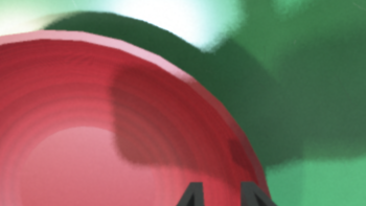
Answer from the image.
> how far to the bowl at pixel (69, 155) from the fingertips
Estimated at 3.5 inches.
